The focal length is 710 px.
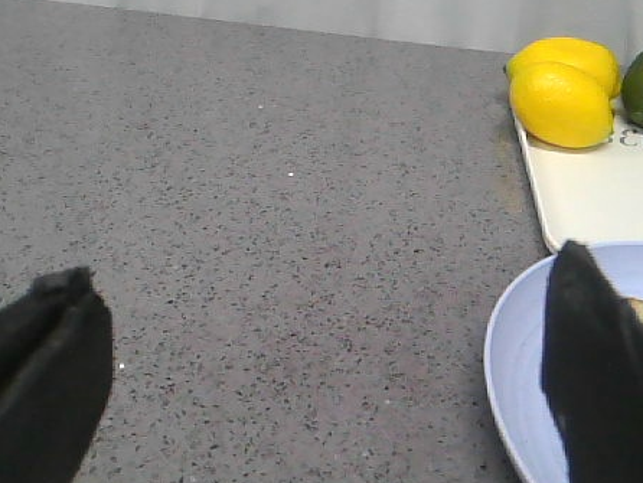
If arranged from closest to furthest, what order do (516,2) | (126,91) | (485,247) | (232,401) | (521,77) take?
(232,401) → (485,247) → (521,77) → (126,91) → (516,2)

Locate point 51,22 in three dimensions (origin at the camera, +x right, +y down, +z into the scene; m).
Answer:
(-0.263, -0.213, 0.682)

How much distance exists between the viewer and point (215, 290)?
1.272ft

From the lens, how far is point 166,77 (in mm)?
599

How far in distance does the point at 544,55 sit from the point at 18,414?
0.533 meters

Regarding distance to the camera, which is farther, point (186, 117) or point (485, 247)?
point (186, 117)

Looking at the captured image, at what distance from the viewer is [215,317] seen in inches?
14.60

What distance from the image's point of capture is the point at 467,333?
14.64 inches

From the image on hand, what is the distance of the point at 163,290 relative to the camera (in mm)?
386

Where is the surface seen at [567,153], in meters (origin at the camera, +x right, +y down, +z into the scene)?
(0.186, -0.066, 0.526)

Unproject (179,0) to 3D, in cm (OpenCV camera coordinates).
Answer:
(-14.5, -24.4, 70.5)

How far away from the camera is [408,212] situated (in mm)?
456

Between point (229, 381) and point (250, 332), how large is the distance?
32mm

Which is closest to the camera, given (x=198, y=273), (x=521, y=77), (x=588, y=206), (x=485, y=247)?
(x=198, y=273)

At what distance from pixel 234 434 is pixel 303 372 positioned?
46 mm

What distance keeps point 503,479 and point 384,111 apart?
1.101ft

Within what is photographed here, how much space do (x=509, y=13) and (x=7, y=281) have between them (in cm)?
51.9

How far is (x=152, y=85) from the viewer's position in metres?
0.584

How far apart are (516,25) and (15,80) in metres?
0.464

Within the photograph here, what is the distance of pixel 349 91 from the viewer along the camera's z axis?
600mm

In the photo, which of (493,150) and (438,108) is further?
(438,108)

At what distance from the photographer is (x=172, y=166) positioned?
1.593 ft

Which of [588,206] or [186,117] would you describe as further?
[186,117]
